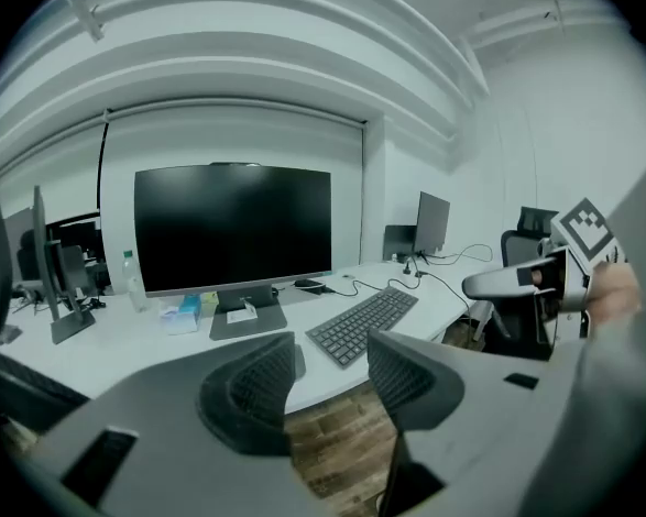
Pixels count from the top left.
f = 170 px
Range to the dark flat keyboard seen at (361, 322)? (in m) I'd say 0.428 m.
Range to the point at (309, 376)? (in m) I'd say 0.288 m.
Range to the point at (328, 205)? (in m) I'd say 0.479 m.
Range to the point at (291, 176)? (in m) I'd say 0.418 m.
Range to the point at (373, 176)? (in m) I'd say 1.044 m.
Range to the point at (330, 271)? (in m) I'd say 0.521 m.
